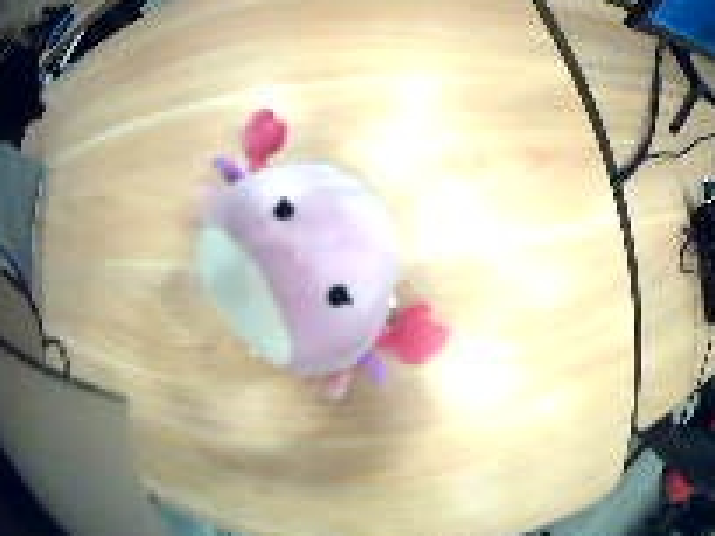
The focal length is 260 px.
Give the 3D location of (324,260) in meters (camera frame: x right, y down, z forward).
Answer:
(-0.015, -0.003, 0.121)

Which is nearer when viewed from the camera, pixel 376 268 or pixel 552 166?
pixel 376 268

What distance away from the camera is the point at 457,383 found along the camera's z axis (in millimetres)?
194

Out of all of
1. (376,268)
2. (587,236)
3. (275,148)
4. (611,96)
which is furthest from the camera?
(611,96)

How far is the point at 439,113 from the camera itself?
0.19m

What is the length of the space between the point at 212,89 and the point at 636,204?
1.704 ft

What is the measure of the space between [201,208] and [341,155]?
0.449 feet

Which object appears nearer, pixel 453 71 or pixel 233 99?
pixel 453 71

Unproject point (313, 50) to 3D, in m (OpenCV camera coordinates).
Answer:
(-0.056, -0.214, 0.209)

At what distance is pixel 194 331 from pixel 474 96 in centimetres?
33.2

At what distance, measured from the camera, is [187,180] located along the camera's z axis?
0.740ft

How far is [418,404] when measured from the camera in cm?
19.8

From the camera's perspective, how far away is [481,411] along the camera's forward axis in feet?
0.63

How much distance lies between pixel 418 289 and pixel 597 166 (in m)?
0.21

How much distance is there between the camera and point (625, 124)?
0.20 m

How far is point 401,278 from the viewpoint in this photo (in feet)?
0.65

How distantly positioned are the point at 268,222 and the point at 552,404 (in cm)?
25.6

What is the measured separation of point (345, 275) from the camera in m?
0.12

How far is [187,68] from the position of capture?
0.763 ft

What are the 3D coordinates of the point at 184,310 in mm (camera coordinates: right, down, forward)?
(-157, 46, 225)

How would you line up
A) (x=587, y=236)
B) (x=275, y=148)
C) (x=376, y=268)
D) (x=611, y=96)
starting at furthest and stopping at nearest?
(x=611, y=96)
(x=587, y=236)
(x=275, y=148)
(x=376, y=268)

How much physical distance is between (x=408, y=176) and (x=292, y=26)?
0.23 metres
